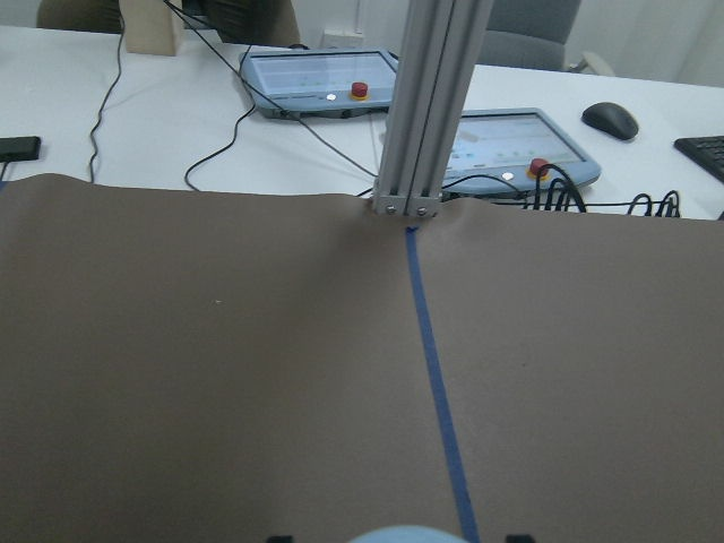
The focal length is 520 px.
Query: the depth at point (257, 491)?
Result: ~12.5 inches.
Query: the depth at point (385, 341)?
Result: ~16.3 inches.
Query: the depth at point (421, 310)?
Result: ~17.4 inches.
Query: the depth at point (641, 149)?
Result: ~36.4 inches.
